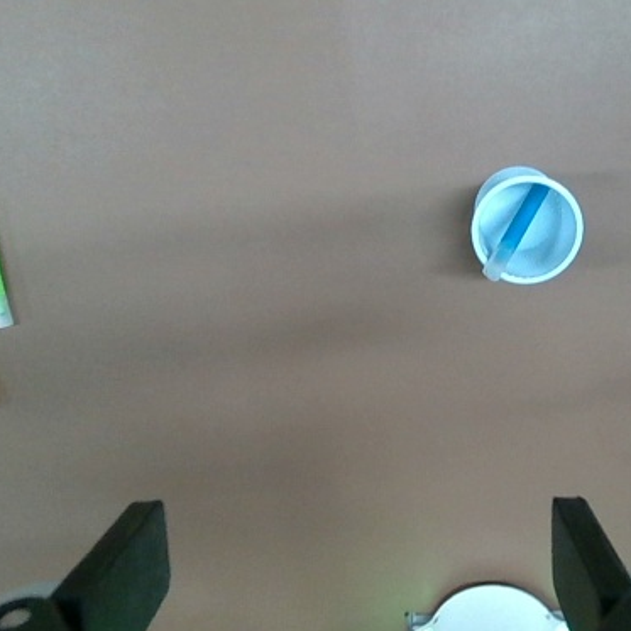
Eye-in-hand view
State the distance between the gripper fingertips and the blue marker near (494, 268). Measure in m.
The blue marker near (494, 268) is 0.387 m away.
